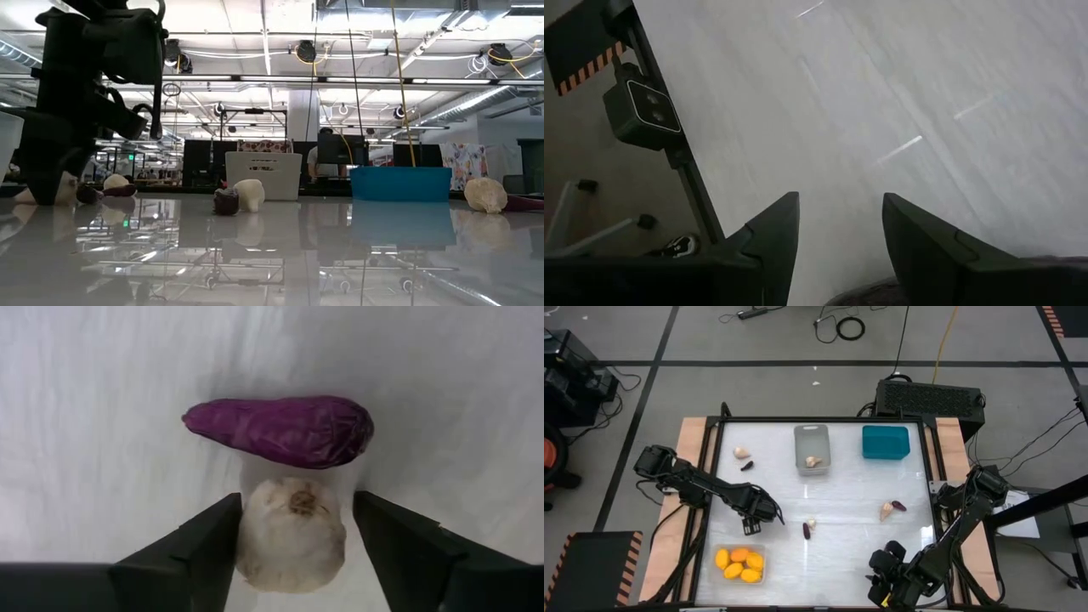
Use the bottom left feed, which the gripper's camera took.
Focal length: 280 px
Prompt: sideways move needed to align with the garlic at (292, 530)? I need it in centimetres. Leave out the unit. Count right as positive.
Response: -0.5

Prompt: Is the separation between the eggplant at (280, 431) and the tool tip below 9 centimetres?
Response: Yep.

